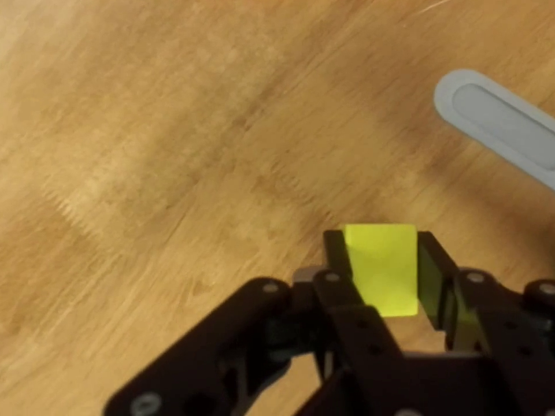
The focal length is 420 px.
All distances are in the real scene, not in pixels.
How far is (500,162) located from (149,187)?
0.522 feet

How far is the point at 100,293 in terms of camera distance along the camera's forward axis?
7.76 inches

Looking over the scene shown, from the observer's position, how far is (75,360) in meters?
0.197

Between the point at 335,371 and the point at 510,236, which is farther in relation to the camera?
the point at 510,236

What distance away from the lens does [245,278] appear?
7.58 inches

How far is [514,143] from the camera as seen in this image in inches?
5.12

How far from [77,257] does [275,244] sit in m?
0.090

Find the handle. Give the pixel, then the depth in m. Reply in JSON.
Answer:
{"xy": [513, 129], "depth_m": 0.130}

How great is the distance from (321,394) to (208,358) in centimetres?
2.5

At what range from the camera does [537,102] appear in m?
0.185

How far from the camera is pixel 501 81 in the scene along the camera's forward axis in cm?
18.6

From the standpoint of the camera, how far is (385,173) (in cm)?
18.9

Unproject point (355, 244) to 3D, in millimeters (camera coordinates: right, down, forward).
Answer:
(29, 14, 156)

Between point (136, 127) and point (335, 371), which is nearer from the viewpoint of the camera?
point (335, 371)

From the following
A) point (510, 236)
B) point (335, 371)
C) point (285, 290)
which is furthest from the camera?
point (510, 236)

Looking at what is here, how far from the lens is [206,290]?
0.194m

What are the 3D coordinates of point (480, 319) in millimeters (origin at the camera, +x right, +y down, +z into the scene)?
(47, 26, 96)

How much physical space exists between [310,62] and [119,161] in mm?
98

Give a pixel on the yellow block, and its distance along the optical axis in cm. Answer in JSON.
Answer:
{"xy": [382, 286], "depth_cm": 15.4}
